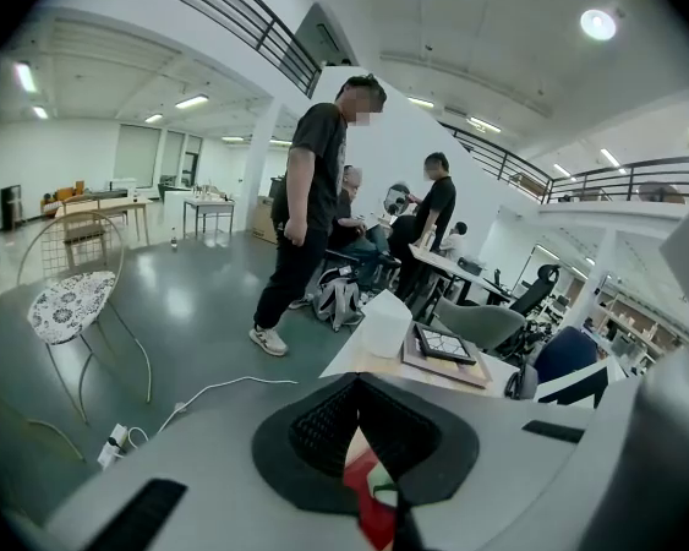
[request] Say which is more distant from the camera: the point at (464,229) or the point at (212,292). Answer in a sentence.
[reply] In this photo, of the point at (464,229) and the point at (212,292), the more distant one is the point at (464,229).
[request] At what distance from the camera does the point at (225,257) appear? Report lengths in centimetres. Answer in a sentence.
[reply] The distance from the camera to the point at (225,257) is 196.3 centimetres.
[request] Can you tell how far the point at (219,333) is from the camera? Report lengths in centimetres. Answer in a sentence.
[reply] The point at (219,333) is at a depth of 101.9 centimetres.
